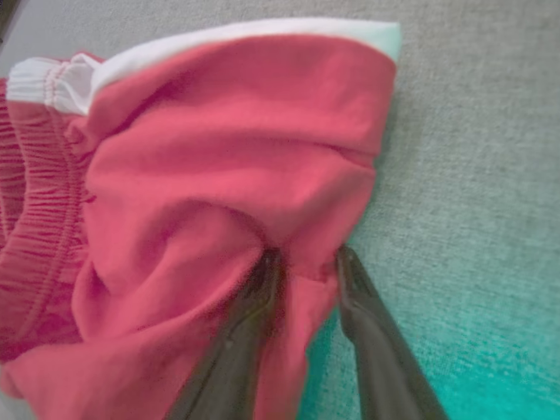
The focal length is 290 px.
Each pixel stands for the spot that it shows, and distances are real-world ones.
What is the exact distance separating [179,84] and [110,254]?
2.18 inches

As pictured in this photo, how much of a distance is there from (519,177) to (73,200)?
0.147 meters

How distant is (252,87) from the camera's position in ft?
0.289

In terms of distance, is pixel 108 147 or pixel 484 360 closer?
pixel 484 360

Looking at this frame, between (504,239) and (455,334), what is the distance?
0.031m

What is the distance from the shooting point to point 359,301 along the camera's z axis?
2.77 inches

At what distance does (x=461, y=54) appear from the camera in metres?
0.095

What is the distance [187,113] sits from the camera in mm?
89

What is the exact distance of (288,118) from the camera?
84 millimetres

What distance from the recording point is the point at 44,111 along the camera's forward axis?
104 mm

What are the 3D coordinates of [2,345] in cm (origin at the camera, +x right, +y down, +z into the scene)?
(-10.5, 5.1, 10.9)

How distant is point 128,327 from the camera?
8.3cm

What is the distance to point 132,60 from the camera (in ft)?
0.303

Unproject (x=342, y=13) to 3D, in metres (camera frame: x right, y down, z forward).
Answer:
(0.026, -0.082, 0.123)

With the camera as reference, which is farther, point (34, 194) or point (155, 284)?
point (34, 194)

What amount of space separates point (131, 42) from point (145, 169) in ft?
0.526

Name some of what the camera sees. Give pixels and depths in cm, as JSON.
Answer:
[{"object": "garment", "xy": [210, 175], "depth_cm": 8.7}]
